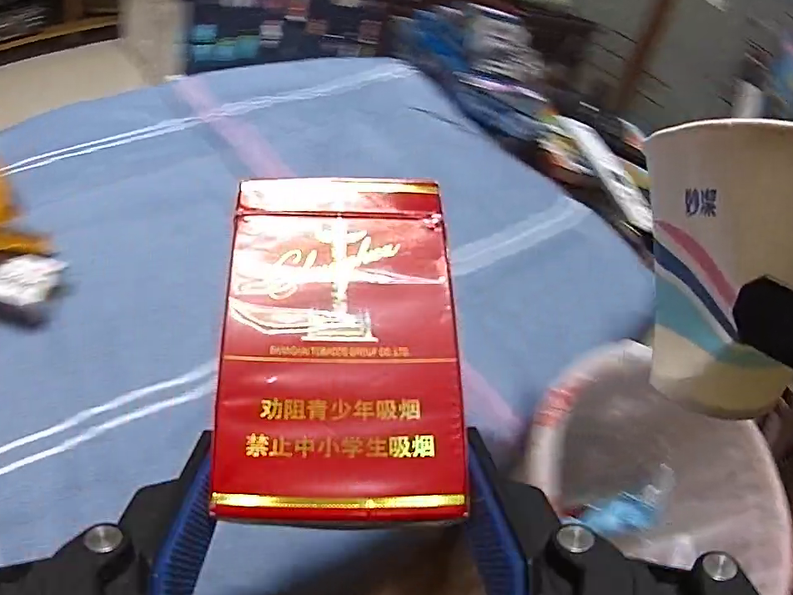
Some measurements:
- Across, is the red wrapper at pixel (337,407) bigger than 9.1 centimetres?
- no
